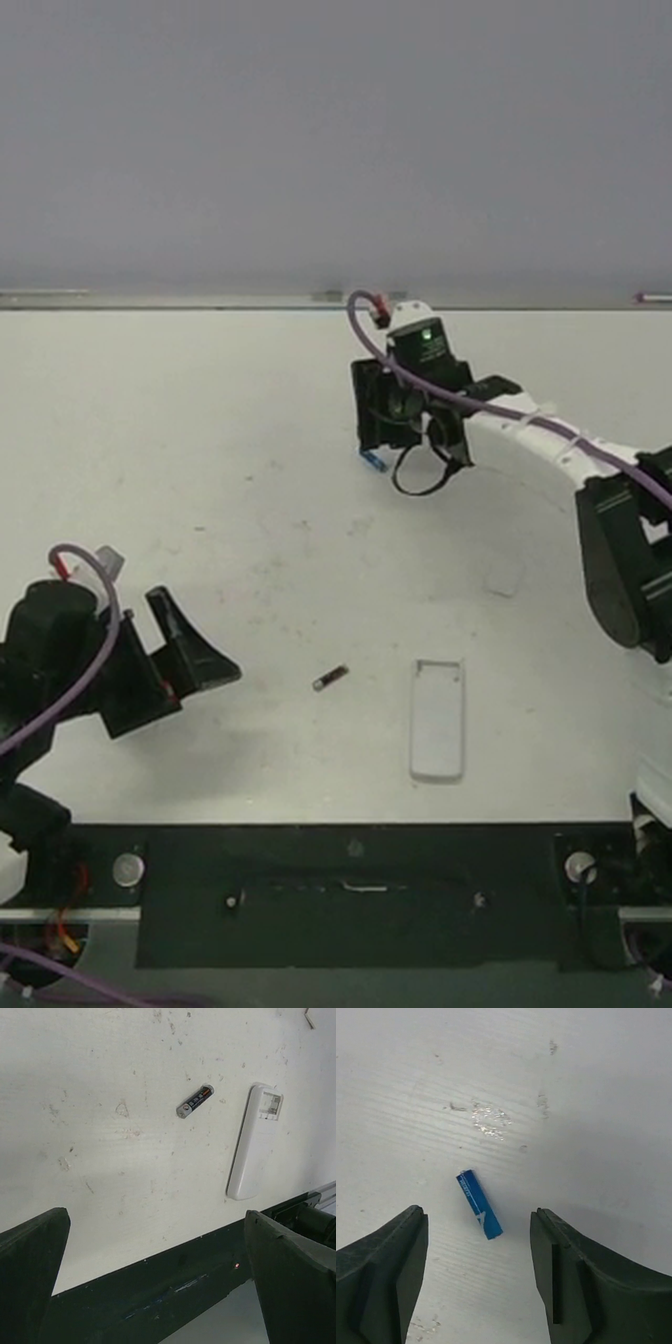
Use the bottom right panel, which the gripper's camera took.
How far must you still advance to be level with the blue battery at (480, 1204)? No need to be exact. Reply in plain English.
Depth-wise, along the approach, the blue battery at (480, 1204) lies in front of the fingers by 3 cm.
